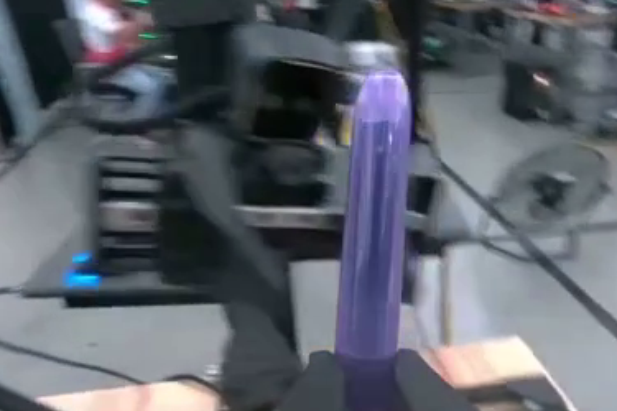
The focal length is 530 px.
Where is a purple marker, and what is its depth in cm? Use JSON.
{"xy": [374, 234], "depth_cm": 10.0}
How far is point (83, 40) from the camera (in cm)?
454.7
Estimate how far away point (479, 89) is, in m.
5.782
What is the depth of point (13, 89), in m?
4.896
